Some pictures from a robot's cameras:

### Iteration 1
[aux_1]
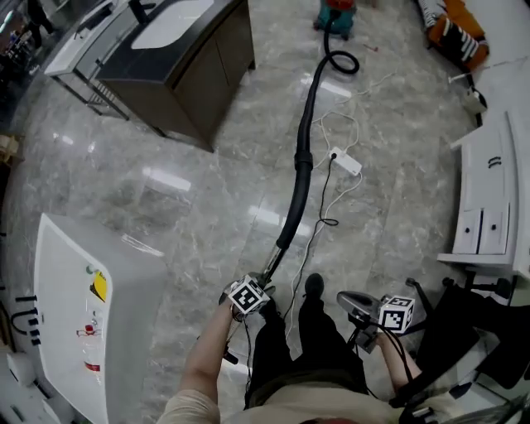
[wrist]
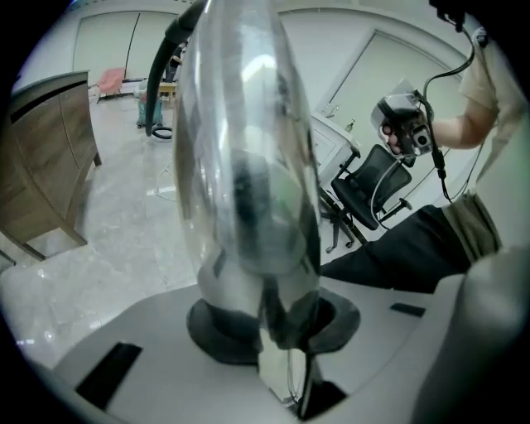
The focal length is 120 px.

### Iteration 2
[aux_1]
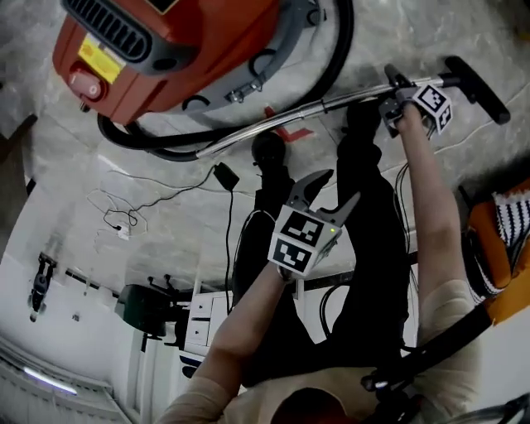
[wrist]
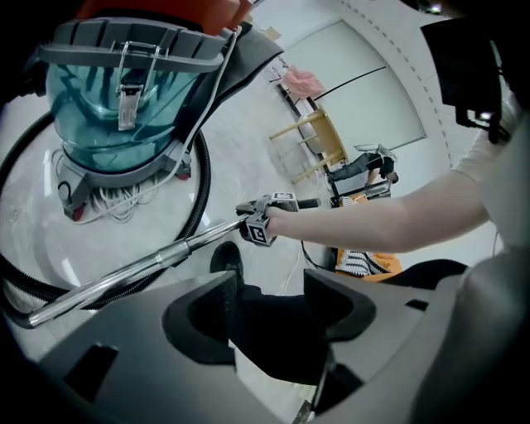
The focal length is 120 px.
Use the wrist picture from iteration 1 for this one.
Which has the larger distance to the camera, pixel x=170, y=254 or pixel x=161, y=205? pixel x=161, y=205
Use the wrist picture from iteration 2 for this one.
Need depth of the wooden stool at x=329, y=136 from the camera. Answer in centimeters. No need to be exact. 70
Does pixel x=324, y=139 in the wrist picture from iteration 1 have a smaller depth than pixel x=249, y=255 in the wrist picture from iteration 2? No
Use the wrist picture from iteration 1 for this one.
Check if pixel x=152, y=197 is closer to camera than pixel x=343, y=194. Yes
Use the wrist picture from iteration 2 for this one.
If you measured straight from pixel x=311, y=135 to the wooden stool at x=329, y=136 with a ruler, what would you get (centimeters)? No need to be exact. 143
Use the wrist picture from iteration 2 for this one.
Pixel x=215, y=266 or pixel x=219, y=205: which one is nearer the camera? pixel x=215, y=266
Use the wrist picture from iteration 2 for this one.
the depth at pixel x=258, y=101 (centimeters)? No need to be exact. 107
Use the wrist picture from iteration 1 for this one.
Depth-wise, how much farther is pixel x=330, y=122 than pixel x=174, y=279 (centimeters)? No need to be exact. 45
